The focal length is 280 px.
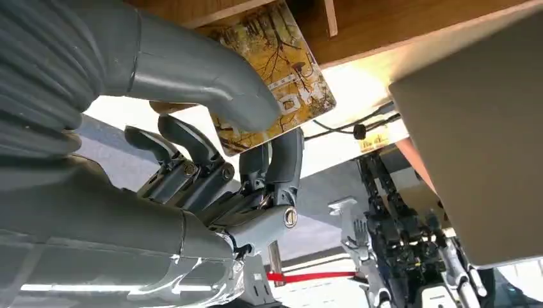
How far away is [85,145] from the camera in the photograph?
1642 mm

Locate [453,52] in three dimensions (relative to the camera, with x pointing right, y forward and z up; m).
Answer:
(0.210, 0.317, 0.119)

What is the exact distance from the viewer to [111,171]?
192.8 centimetres

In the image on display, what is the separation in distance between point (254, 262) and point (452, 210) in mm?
1303

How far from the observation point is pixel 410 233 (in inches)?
76.71

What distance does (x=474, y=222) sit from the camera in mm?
206

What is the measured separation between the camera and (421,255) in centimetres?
187.1

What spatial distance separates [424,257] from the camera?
1.85 m

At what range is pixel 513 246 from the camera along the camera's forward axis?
184mm

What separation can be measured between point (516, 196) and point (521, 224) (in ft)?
0.08

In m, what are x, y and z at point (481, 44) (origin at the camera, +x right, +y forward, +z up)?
(0.232, 0.302, 0.123)

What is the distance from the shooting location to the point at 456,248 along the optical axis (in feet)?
6.38

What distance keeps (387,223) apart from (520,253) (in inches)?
76.06

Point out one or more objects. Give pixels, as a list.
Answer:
- card (275, 71)
